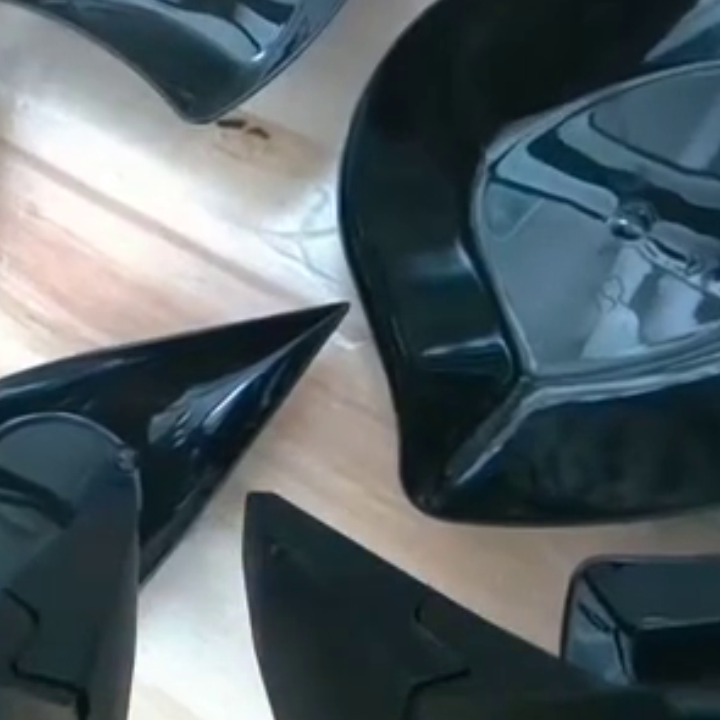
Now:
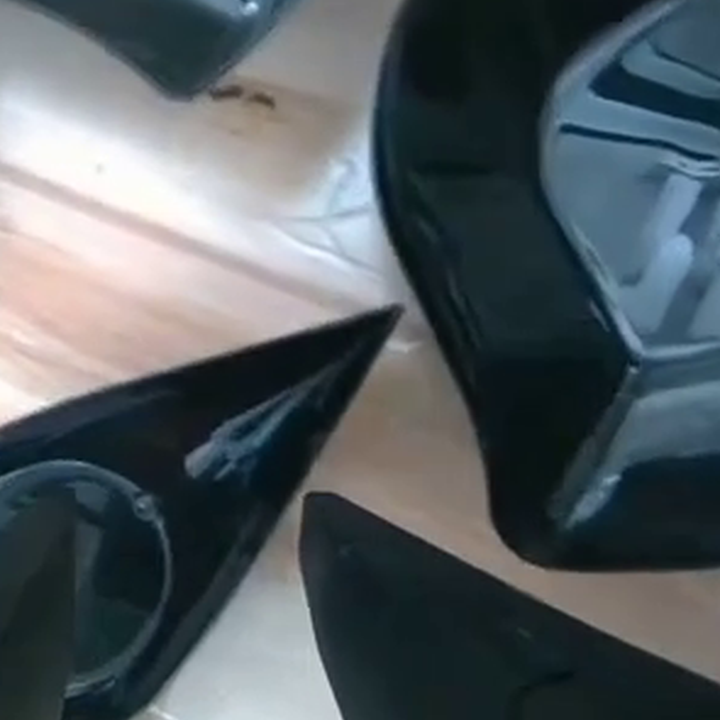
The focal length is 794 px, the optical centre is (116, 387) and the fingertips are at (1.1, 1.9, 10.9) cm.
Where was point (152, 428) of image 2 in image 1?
[135, 390]
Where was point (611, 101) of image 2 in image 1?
[539, 162]
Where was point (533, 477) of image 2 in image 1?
[434, 449]
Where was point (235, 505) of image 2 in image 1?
[195, 459]
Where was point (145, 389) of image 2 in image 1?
[130, 356]
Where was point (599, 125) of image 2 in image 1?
[523, 180]
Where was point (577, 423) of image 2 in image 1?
[473, 415]
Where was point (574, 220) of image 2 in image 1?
[494, 256]
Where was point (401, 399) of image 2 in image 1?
[339, 383]
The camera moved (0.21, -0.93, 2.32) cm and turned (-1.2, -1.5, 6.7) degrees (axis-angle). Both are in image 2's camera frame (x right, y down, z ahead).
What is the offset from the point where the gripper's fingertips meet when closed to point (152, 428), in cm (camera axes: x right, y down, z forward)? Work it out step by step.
Match in image 1: (135, 390)
Lens distortion: small
With the camera's turn undone = (135, 390) rotated by (1.2, 1.5, -6.7) degrees = (155, 370)
Disparity in y = 370 − 428 = -58 px
Pixels from centre = 370 − 387 = -17 px
Depth = (focal length × move down − pixels from centre × move ahead) ÷ disparity = (794 × (-0.93) − (-17) × 2.32) ÷ (-58) = (-738.42 − (-39.44)) ÷ (-58) = -698.98 ÷ (-58) = 12.1 cm
Right of the camera = (x − centre x) × depth ÷ focal length = (152 − 116) × 12.1 ÷ 794 = 0.5 cm
Down from the camera = (y − centre y) × depth ÷ focal length = (428 − 387) × 12.1 ÷ 794 = 0.6 cm
Offset = (right, down, depth) − fingertips = (0.5, 0.6, 12.1) − (1.1, 1.9, 10.9) = (-0.6, -1.3, 1.2) cm
Between the fingers? no
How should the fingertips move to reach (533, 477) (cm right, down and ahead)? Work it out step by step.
Match in image 1: (434, 449)
Lens distortion: small
With the camera's turn undone = (434, 449) rotated by (1.2, 1.5, -6.7) degrees = (462, 394)
Disparity in y = 394 − 477 = -83 px
Pixels from centre = 394 − 387 = 7 px
Depth = (focal length × move down − pixels from centre × move ahead) ÷ disparity = (794 × (-0.93) − 7 × 2.32) ÷ (-83) = (-738.42 − 16.24) ÷ (-83) = -754.66 ÷ (-83) = 9.1 cm
Right of the camera = (x − centre x) × depth ÷ focal length = (533 − 116) × 9.1 ÷ 794 = 4.8 cm
Down from the camera = (y − centre y) × depth ÷ focal length = (477 − 387) × 9.1 ÷ 794 = 1.0 cm
Offset = (right, down, depth) − fingertips = (4.8, 1.0, 9.1) − (1.1, 1.9, 10.9) = (3.7, -0.9, -1.8) cm
Between the fingers? maybe
